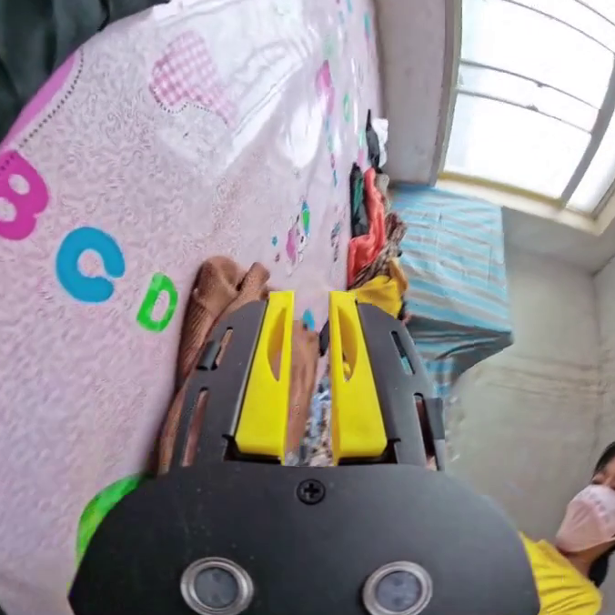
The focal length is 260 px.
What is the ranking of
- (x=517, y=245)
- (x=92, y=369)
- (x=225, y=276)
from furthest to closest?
(x=517, y=245) > (x=225, y=276) > (x=92, y=369)

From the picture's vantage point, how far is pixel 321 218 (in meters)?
0.56

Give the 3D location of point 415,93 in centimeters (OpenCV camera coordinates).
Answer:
(66.5, -128.7, 114.8)

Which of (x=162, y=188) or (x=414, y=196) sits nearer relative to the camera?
(x=162, y=188)

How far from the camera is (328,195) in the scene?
1.917 ft

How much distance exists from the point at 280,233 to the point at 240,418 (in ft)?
1.10

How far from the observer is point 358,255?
0.95 meters

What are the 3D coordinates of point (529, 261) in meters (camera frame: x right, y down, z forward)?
(2.033, -0.400, 1.818)

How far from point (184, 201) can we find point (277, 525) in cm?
20.6

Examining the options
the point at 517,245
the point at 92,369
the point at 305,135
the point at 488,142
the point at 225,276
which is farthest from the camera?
the point at 517,245

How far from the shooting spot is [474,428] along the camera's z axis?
4.919 feet

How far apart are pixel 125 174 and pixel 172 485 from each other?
16.5 centimetres

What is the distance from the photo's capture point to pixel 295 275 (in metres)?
0.47

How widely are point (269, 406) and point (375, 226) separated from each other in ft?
3.36

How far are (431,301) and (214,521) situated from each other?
1488 millimetres

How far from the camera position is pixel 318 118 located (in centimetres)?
42.7

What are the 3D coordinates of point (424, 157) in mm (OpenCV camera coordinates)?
(842, -1058, 1541)

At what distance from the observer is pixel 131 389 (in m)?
0.16

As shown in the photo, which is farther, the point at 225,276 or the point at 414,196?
the point at 414,196

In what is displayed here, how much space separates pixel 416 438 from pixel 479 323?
148.5cm

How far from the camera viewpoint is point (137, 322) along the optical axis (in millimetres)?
157

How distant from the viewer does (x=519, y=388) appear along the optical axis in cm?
150.7

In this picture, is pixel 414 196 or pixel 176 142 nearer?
pixel 176 142
